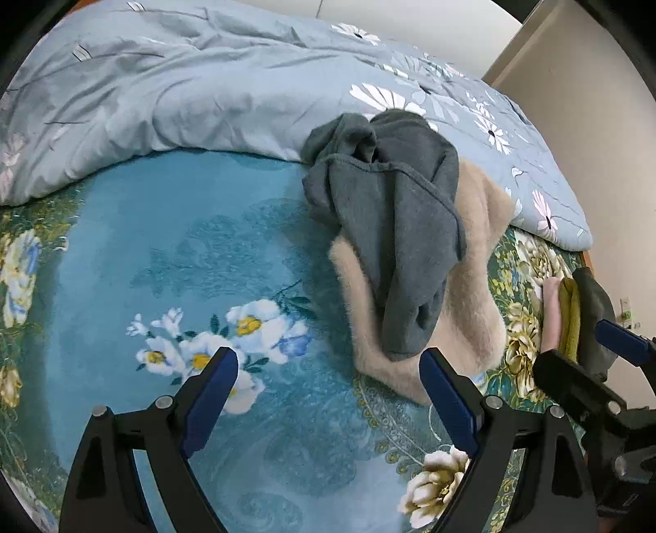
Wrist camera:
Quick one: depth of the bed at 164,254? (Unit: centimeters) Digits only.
27.4
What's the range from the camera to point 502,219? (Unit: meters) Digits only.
0.308
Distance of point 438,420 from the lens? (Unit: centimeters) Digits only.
28.8
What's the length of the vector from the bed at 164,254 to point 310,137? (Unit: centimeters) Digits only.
26.1
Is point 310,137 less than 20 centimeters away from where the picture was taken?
No.
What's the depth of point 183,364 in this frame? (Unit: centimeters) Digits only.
24.6
